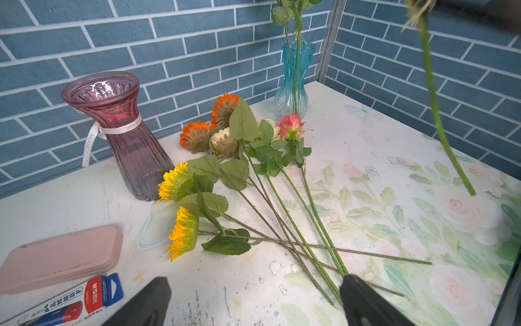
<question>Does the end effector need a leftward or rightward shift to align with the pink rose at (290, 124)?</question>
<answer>right</answer>
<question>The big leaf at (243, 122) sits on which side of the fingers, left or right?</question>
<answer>left</answer>
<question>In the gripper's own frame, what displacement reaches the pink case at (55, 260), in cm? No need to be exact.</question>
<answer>32 to the left, 16 down and 14 forward</answer>
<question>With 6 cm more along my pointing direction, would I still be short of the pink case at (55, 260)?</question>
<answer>Yes.</answer>
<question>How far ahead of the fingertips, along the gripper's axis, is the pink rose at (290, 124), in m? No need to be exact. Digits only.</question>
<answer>0.44</answer>
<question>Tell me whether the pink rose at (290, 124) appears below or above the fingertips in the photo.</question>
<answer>Above.</answer>
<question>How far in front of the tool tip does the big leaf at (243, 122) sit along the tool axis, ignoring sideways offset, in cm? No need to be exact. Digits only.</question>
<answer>36</answer>
